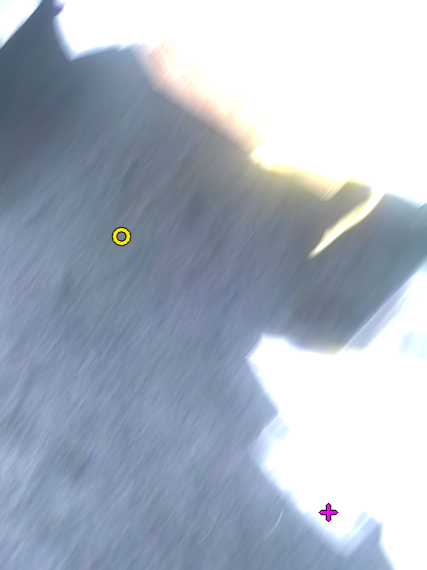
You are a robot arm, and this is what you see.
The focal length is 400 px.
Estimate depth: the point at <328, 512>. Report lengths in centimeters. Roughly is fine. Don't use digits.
twelve centimetres
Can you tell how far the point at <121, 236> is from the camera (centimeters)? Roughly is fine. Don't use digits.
twenty-two centimetres
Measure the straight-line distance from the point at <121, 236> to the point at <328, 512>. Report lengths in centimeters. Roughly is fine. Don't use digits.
sixteen centimetres
